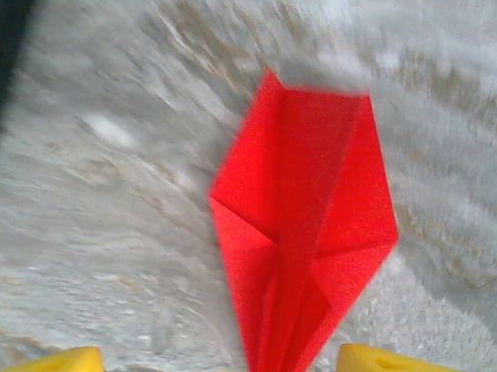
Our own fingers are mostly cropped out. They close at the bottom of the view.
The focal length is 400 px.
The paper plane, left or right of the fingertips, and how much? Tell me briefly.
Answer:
About 5.0 cm to the right.
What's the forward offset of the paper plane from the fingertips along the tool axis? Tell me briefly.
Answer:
Around 12.8 cm forward.
